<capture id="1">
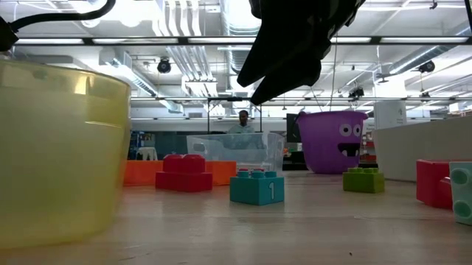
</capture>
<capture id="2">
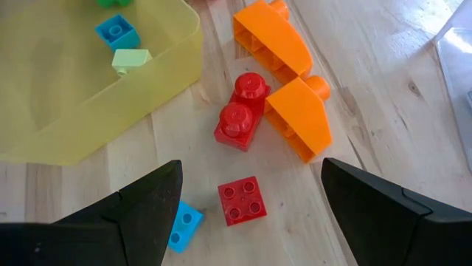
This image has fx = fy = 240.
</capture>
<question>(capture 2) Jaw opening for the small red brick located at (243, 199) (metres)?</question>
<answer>0.031 meters</answer>
